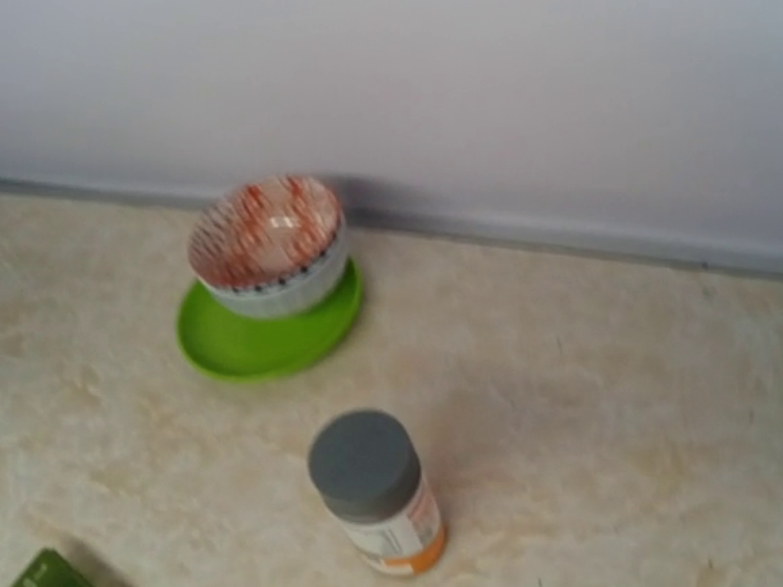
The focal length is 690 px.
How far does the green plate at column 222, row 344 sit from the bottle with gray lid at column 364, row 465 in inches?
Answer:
about 9.7 inches
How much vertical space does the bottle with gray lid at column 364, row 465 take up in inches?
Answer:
about 4.3 inches
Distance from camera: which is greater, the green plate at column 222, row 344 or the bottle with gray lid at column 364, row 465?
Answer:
the green plate
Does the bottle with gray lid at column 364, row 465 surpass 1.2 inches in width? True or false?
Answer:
true
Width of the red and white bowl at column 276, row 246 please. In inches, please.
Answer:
about 4.5 inches
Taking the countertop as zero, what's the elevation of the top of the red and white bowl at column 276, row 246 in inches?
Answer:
about 3.0 inches
